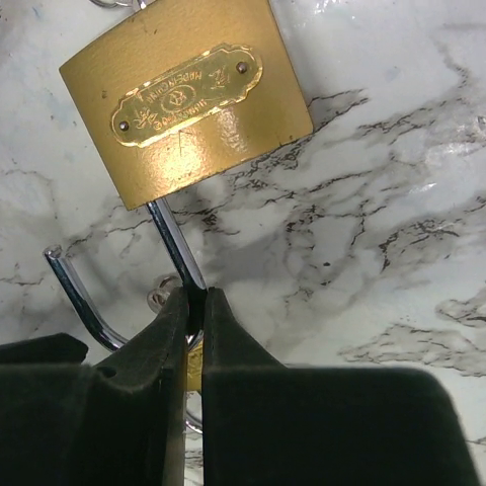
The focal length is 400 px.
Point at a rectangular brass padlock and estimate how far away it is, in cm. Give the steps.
Location: (186, 91)
Opposite edges: (88, 129), (283, 45)
Apparent size = √((283 - 88)² + (129 - 45)²) = 212 px
Physical size ≈ 6.3 cm
Distance = focal length · physical size / apparent size = 400 · 6.3 / 212 = 11.9 cm
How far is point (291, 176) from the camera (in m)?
0.14
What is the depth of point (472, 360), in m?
0.15
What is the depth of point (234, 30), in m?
0.10
